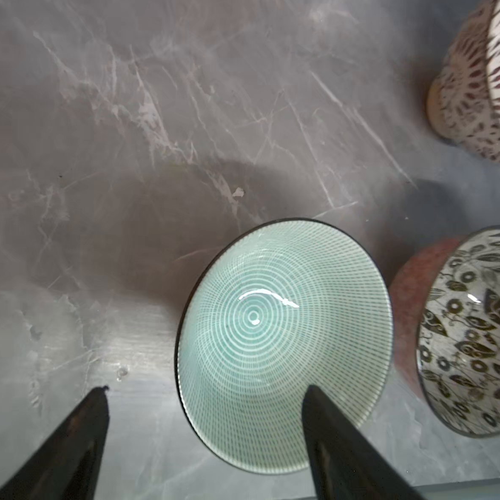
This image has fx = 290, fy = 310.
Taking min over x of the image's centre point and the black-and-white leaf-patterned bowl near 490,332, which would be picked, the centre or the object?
the centre
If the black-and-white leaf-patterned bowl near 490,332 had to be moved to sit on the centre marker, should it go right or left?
left
